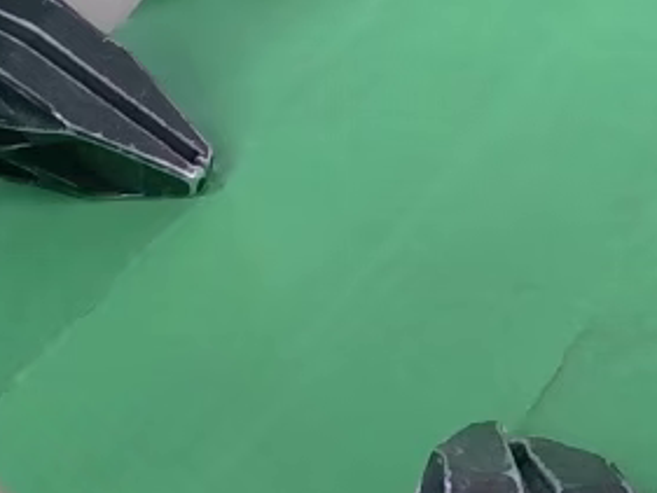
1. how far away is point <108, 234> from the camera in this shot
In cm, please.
About 14.4 centimetres.
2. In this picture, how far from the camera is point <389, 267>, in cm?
Point <389, 267> sits about 12.5 centimetres away.
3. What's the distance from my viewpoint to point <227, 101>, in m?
I'd estimate 0.157 metres.
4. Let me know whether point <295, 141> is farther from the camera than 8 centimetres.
yep
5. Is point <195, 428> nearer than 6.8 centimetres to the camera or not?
nope
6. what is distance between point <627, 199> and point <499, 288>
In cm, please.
It's about 2.2 centimetres.
